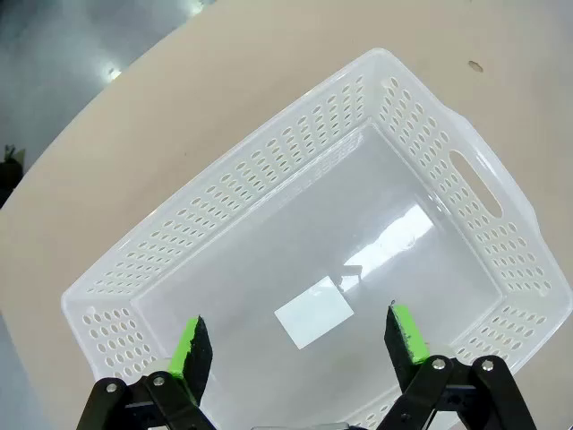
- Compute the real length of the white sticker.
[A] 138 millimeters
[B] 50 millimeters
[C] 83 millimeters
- B
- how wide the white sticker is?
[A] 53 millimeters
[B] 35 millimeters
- B
